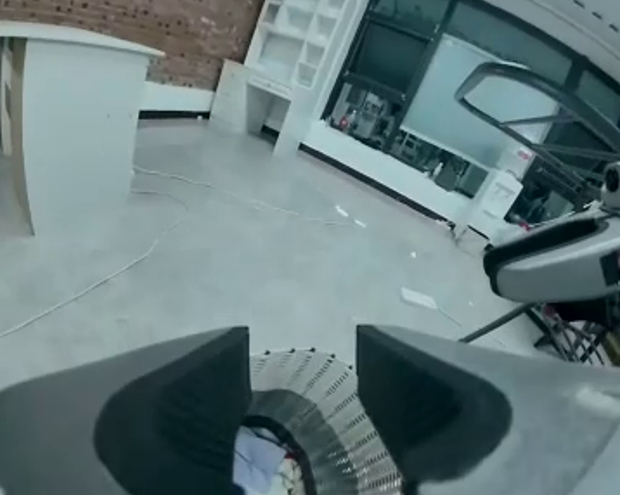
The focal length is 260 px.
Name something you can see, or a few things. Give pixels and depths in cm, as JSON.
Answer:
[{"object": "white counter", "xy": [73, 125], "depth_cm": 63.0}]

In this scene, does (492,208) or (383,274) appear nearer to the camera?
(383,274)

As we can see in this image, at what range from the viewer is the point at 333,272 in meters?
1.342

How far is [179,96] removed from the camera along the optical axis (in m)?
2.216

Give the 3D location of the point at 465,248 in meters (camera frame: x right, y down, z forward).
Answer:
(1.523, 0.048, 2.399)

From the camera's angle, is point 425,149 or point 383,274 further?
point 425,149

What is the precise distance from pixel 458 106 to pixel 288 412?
3.279 m

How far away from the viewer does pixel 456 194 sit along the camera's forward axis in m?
2.701

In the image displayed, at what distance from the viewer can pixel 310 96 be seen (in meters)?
2.500

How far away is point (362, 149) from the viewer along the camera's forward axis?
2822mm

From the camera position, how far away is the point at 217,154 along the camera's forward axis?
1984 millimetres

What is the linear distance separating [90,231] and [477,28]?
3.917 m

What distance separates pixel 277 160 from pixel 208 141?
2.290ft

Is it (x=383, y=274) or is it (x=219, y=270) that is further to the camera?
(x=383, y=274)

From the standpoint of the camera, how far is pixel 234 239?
124.2 centimetres

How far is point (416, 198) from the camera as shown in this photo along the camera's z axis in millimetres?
2791

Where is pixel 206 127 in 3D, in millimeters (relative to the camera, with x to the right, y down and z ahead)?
(-1113, -1269, 2472)

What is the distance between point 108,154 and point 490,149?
137.38 inches
